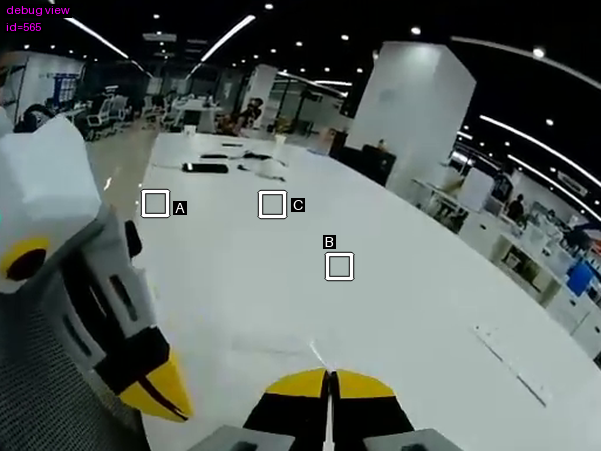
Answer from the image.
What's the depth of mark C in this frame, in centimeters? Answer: 69
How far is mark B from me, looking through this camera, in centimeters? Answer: 50
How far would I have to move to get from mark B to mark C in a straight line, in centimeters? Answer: 28
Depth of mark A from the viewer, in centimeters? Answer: 52
